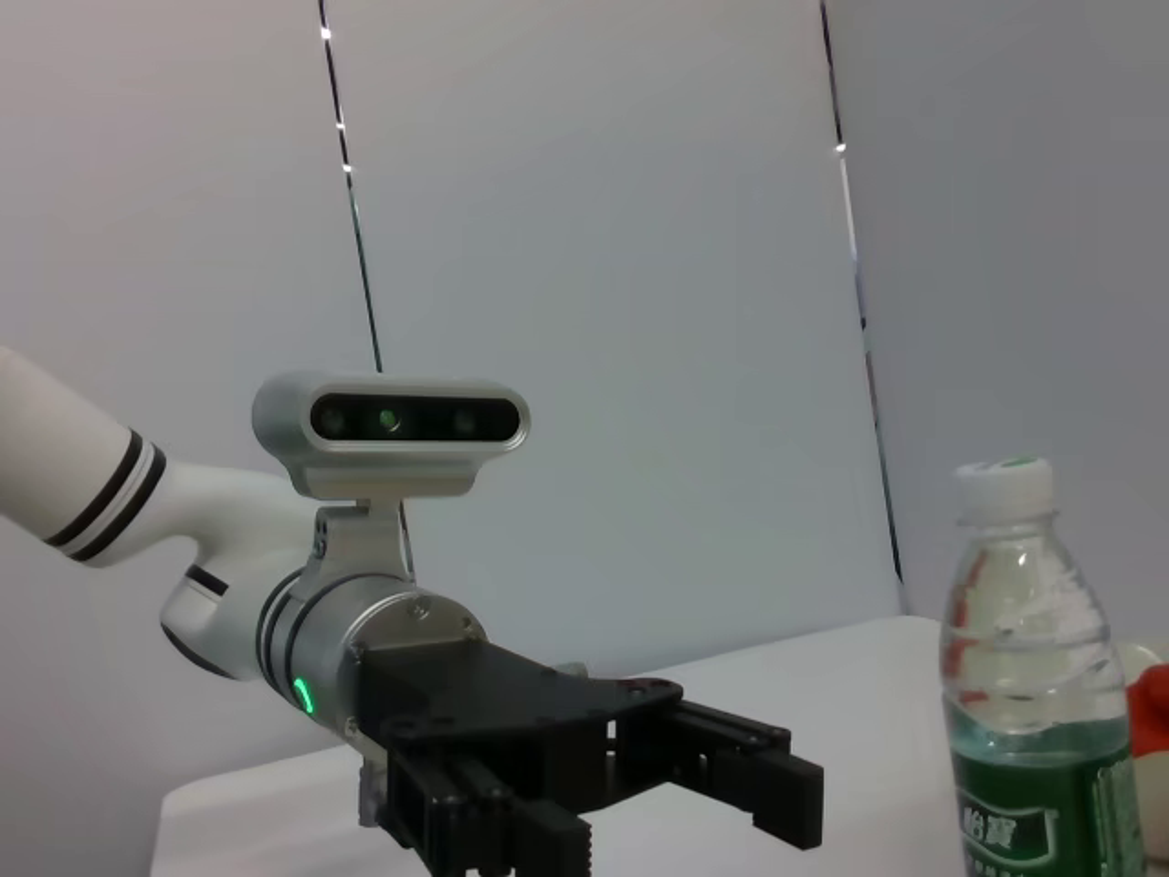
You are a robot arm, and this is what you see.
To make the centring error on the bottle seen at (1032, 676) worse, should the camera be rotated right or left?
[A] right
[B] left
B

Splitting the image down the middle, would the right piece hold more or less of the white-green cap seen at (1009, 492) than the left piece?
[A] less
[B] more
B

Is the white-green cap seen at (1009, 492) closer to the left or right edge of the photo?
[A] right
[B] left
A

